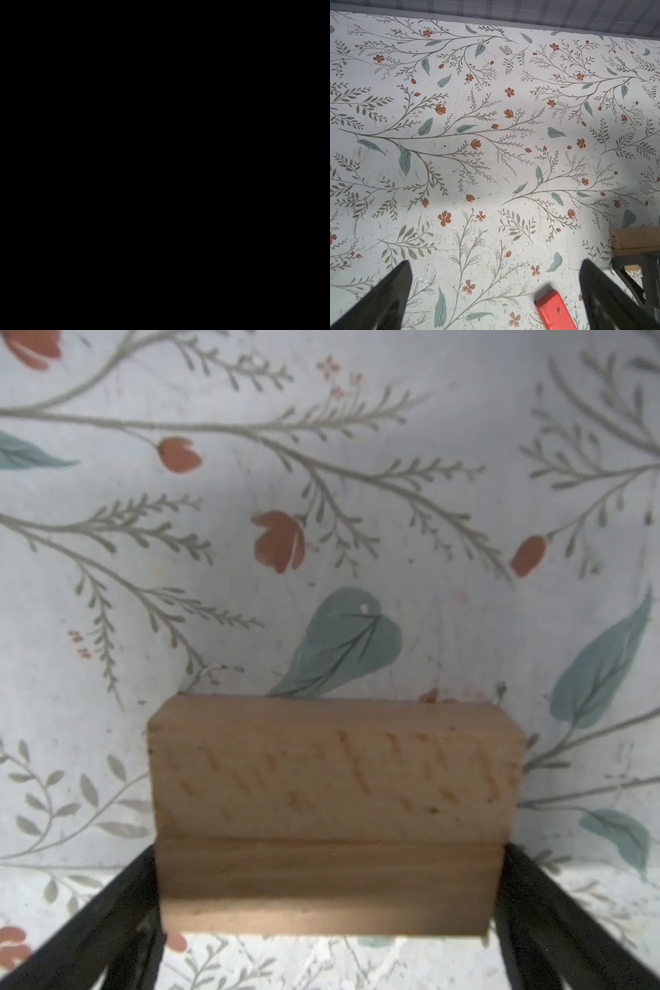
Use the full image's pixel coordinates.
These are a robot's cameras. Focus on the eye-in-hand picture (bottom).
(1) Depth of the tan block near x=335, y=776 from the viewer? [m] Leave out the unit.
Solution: 0.074
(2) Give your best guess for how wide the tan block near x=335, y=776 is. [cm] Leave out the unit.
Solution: 5.1
